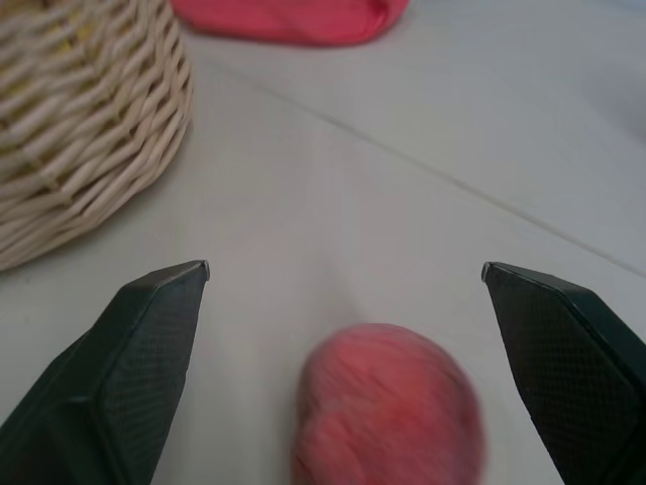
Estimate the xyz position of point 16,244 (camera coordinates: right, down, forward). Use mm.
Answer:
(-113, 1, 148)

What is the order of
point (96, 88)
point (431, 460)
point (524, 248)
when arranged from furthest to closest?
point (524, 248) → point (96, 88) → point (431, 460)

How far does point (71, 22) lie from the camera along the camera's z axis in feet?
0.418

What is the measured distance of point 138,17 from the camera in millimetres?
160

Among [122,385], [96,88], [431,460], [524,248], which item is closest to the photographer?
[122,385]

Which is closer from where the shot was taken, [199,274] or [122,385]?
[122,385]

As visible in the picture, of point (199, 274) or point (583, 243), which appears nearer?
point (199, 274)

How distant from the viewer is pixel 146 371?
6.6cm

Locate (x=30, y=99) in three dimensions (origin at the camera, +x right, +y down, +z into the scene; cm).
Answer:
(-9.1, -4.5, 12.5)

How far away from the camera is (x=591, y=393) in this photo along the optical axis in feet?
0.207

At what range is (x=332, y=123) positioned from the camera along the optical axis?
0.838 ft

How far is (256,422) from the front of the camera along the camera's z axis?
123 millimetres

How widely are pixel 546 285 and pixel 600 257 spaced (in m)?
0.150

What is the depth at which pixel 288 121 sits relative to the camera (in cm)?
25.0

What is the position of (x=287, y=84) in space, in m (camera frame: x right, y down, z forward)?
(-0.022, -0.110, 0.278)

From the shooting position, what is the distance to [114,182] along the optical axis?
0.533 ft

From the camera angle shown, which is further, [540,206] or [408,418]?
[540,206]

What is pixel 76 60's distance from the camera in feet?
0.435

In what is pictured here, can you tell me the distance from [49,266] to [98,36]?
3.80 inches

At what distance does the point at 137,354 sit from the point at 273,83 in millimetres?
250

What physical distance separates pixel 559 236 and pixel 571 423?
15.9 centimetres

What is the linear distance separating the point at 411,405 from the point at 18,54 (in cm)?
14.7
